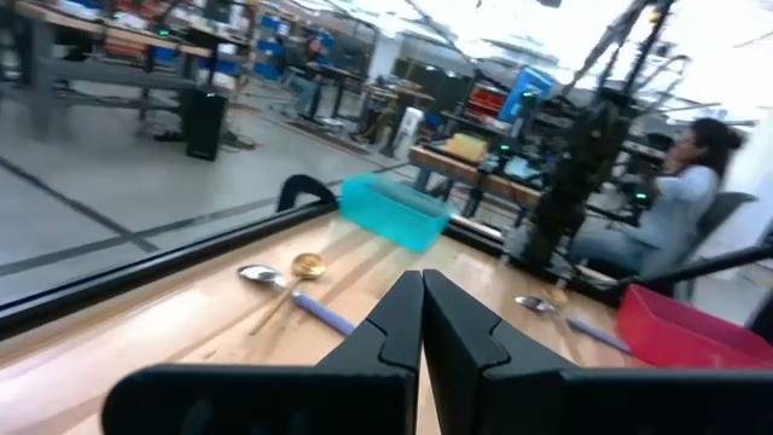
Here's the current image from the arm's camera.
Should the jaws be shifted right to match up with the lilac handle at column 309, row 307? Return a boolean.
false
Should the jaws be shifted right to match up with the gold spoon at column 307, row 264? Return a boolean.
false
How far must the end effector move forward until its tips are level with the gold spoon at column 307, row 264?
Around 335 mm forward.
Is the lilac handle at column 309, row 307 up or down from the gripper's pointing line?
The gripper should go down.
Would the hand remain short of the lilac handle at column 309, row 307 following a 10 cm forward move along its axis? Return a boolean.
true
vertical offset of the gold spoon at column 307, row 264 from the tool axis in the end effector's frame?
You'd move 157 mm down.
